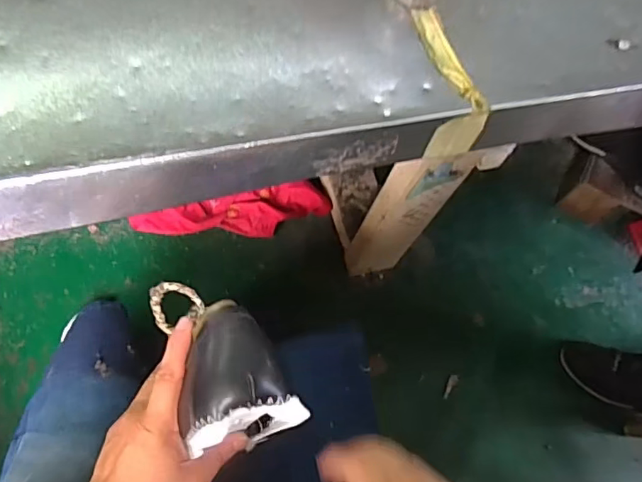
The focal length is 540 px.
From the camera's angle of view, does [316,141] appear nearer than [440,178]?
Yes

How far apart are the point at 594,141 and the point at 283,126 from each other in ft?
3.372

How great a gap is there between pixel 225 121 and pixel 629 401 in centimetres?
101.3

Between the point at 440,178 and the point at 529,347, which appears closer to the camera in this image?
the point at 440,178

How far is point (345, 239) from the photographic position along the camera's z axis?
3.697ft

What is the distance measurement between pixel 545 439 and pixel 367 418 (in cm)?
69.5

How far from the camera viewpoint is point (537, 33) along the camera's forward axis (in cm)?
52.9

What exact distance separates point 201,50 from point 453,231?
85.5cm

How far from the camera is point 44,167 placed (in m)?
0.373

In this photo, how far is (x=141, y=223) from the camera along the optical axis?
1.101 meters

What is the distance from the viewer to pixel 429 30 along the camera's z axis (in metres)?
0.497

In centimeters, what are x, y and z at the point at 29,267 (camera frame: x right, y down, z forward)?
(-60.0, 5.3, 102.9)

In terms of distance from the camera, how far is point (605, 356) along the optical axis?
1110 mm

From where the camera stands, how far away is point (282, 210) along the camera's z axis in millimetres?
1155

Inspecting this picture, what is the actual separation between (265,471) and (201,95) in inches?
12.80

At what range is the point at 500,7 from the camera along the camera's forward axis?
53.3 cm

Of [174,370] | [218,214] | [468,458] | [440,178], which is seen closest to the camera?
[174,370]

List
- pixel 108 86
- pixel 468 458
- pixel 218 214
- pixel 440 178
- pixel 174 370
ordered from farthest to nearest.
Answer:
1. pixel 218 214
2. pixel 468 458
3. pixel 440 178
4. pixel 108 86
5. pixel 174 370

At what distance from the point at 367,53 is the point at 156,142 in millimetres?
193

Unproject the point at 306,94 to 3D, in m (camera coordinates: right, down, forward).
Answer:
(-0.015, -0.113, 0.445)

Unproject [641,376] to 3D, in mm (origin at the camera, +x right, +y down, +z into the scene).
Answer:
(581, 257, 1072)

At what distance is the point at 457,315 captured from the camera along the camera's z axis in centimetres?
114.8
